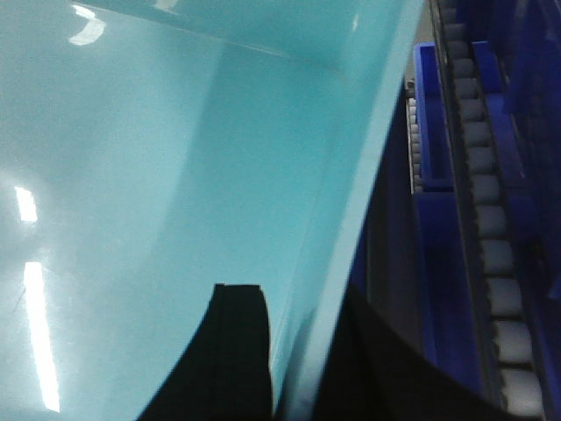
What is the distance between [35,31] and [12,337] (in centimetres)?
14.5

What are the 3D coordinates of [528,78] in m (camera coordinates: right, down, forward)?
(0.228, -0.109, 0.404)

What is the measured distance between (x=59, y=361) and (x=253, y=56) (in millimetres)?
164

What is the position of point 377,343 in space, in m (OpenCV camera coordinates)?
(0.019, 0.028, 0.083)

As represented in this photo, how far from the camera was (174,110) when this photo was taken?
0.676 feet

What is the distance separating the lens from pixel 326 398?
0.080 m

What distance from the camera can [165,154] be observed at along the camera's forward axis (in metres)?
0.201

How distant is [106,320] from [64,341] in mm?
20

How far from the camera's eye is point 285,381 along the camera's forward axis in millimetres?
95

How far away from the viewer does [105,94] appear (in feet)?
0.675

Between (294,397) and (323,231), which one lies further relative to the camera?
(323,231)

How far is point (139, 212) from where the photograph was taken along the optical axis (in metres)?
0.195

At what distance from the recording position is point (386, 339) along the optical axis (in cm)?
8.5

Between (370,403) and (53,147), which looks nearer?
(370,403)

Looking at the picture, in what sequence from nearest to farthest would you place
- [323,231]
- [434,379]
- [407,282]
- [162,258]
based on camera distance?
[434,379] → [323,231] → [162,258] → [407,282]

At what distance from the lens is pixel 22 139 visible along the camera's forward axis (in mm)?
202

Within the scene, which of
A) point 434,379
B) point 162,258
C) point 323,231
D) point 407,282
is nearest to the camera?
point 434,379

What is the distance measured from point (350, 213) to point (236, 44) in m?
0.140

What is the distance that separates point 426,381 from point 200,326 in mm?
45

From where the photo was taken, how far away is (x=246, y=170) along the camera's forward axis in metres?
0.203

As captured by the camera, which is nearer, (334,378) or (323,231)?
(334,378)

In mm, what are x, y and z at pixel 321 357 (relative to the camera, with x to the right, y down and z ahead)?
(8, 32, 87)
